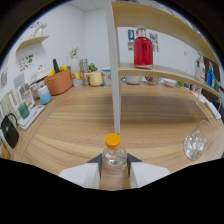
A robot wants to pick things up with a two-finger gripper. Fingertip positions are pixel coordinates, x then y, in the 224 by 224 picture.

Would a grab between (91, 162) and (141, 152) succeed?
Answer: Yes

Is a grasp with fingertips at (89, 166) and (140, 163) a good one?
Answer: No

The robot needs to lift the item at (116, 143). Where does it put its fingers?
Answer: [[90, 154], [138, 151]]

